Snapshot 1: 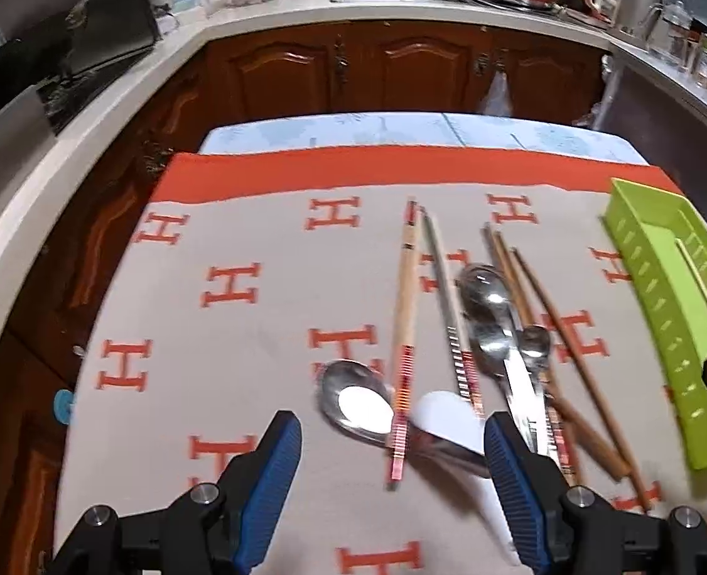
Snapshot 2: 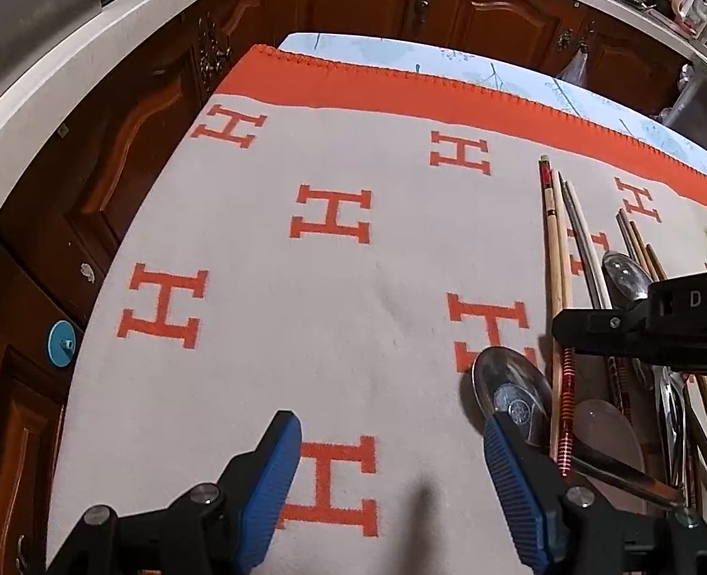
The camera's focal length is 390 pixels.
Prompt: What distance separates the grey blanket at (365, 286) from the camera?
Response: About 20.5 cm.

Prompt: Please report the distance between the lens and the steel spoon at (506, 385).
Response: About 16.7 cm.

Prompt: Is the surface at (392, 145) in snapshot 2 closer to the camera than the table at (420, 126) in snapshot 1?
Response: Yes.

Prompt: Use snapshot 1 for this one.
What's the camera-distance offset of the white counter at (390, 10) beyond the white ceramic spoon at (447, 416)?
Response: About 54.0 cm.

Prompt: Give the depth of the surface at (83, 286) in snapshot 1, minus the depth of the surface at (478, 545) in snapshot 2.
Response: 24.6 cm.

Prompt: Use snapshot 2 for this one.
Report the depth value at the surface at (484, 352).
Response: About 17.7 cm.

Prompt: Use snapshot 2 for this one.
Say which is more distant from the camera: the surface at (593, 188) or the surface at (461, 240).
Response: The surface at (593, 188).

